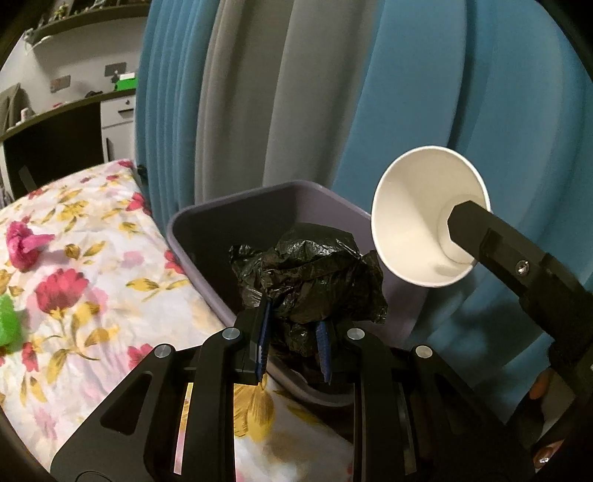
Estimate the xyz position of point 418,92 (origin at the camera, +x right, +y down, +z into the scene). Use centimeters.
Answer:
(14.0, -16.1, 18.7)

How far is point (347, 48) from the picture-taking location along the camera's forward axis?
0.714 feet

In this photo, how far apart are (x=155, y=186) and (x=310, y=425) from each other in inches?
38.36

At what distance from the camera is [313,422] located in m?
0.12

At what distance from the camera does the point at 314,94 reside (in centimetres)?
26.3

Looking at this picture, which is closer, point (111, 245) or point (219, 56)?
point (111, 245)

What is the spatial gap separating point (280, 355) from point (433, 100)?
0.28m

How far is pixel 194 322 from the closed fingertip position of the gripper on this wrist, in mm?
96

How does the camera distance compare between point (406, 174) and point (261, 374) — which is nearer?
point (261, 374)

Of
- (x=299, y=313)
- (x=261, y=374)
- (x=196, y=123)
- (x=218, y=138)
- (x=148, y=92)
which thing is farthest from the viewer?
(x=148, y=92)

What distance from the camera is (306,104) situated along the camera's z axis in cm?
27.3

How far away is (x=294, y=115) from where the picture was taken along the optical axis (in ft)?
0.94

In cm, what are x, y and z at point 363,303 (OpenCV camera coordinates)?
(3.5, 3.4, 10.7)

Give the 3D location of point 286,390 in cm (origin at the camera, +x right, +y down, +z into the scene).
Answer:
(-0.6, 11.1, 13.5)

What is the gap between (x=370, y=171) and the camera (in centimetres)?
27.7

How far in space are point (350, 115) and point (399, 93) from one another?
0.280 ft

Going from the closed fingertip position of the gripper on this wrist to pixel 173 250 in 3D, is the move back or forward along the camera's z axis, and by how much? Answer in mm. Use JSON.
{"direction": "forward", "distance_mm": 40}

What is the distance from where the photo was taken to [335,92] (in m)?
0.26

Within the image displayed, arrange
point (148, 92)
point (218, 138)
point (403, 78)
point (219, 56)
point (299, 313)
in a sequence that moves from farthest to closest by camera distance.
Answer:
point (148, 92)
point (218, 138)
point (219, 56)
point (403, 78)
point (299, 313)

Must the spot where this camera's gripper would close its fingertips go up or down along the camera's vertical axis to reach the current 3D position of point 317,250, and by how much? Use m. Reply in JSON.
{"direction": "up", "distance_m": 0.029}

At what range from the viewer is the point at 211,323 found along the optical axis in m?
0.17

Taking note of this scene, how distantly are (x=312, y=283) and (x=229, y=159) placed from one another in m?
0.34

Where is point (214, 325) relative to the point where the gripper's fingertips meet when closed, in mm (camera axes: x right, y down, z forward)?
(-65, 38, 36)

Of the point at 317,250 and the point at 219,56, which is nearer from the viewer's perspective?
the point at 317,250

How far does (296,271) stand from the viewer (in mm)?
91

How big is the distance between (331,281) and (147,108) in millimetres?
997

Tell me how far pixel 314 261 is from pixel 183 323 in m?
0.14
